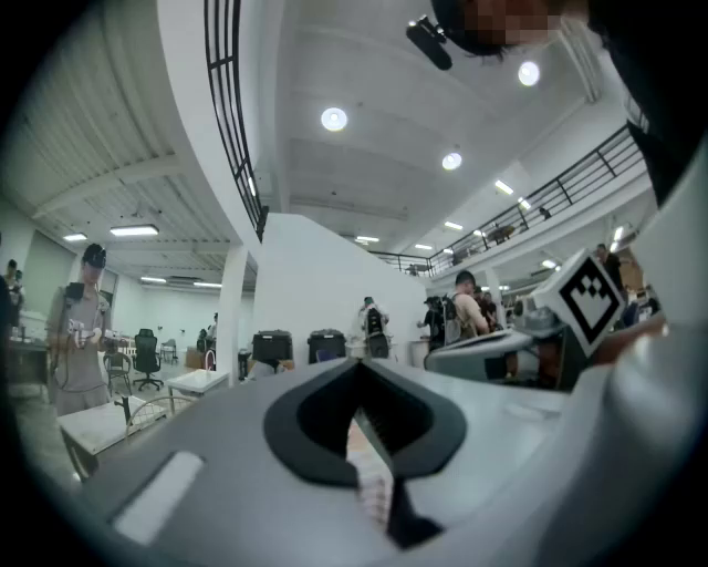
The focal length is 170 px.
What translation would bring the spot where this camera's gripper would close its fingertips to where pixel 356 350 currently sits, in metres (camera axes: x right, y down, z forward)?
(0.005, 1.308, 2.792)

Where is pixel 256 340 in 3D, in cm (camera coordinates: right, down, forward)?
(-147.4, 95.1, 216.1)

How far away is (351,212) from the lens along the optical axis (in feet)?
24.462

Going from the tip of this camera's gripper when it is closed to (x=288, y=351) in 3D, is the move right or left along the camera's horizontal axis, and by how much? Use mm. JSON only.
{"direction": "left", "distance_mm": 1038}

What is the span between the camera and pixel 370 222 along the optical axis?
805.3cm

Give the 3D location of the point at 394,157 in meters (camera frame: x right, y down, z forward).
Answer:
(1.289, -3.991, 4.868)

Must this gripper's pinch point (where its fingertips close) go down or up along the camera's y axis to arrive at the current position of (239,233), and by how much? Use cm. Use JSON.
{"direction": "up", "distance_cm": 68.5}

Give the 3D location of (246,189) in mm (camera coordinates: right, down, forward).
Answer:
(-1995, -1568, 2514)

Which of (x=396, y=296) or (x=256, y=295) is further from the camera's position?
(x=396, y=296)

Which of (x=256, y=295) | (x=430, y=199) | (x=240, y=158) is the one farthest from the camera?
(x=430, y=199)

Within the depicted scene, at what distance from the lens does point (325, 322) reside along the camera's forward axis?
10.838 ft

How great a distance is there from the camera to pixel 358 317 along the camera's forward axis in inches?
139.40

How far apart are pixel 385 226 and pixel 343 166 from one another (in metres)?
3.866

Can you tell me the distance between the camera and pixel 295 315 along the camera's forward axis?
3174 millimetres

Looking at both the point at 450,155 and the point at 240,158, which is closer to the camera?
the point at 240,158

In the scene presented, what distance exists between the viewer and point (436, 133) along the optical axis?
3.824 m

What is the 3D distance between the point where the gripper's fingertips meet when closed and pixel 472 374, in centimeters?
9.9

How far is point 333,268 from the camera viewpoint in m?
3.696

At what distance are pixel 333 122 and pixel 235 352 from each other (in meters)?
4.677

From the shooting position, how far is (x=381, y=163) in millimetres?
5125

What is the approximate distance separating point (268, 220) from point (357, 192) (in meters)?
4.111

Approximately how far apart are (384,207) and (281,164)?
4.562 meters

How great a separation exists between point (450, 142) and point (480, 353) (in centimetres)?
641.2

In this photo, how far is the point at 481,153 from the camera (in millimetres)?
3914

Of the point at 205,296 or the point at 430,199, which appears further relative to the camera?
the point at 430,199

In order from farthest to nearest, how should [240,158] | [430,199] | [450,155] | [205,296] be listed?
[430,199]
[205,296]
[450,155]
[240,158]

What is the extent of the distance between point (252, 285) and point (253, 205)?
3.055m
